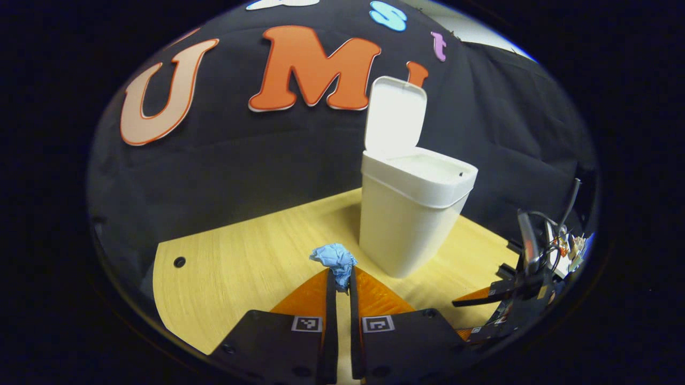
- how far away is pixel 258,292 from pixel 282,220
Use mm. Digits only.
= 294
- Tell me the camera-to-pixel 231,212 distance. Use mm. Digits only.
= 470
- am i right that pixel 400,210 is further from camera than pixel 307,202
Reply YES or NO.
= NO
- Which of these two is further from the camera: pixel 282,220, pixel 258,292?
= pixel 282,220
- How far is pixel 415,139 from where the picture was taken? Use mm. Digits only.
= 413
